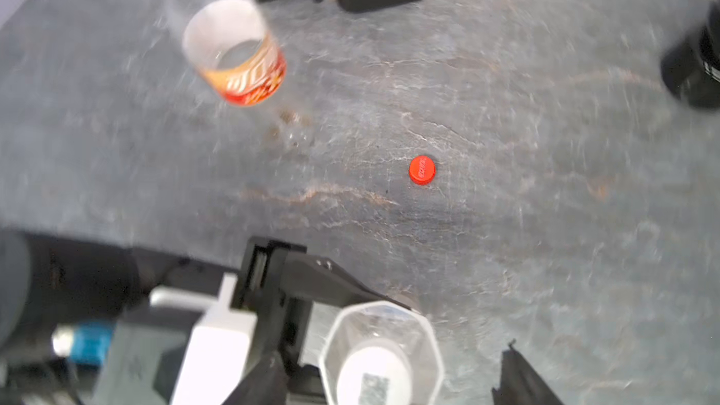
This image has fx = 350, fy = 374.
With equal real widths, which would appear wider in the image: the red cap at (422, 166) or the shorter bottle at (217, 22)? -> The shorter bottle.
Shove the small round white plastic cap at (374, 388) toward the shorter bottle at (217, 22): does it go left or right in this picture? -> Left.
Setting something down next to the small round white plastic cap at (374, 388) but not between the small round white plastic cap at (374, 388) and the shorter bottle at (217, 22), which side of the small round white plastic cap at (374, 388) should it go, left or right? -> Right.
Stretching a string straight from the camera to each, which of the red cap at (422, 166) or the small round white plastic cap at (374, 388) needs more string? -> The red cap.
